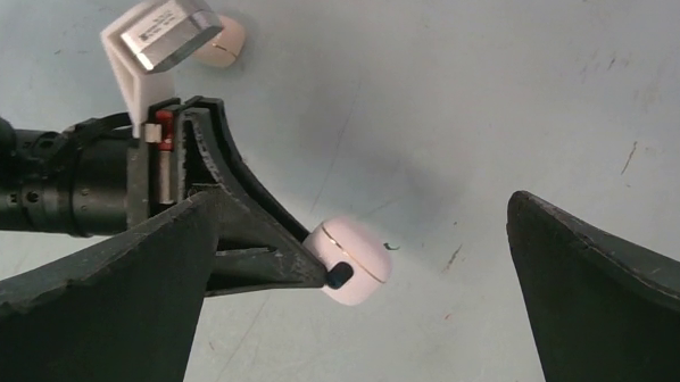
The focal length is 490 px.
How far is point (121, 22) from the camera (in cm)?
23.5
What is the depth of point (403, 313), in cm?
35.1
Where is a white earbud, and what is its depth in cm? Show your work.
Location: (342, 242)
Edge pixels: (318, 227), (373, 290)
Apparent size = √((373 - 318)² + (290 - 227)²) = 84 px
Physical size ≈ 5.0 cm
Distance from the camera = focal length × physical size / apparent size = 490 × 5.0 / 84 = 29.2 cm
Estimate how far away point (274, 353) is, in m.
0.37
